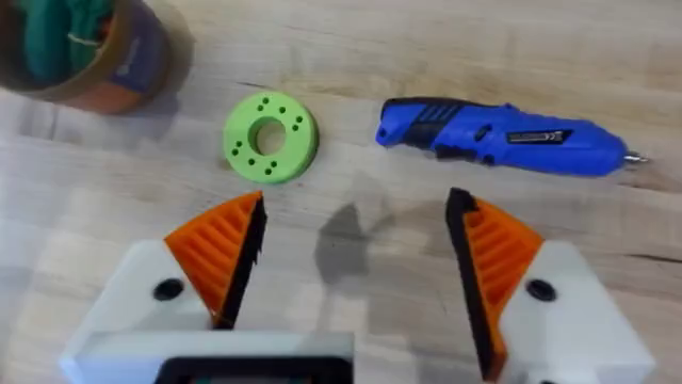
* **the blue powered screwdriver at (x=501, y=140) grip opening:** 4.9 centimeters
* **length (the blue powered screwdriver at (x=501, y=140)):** 19.7 centimeters
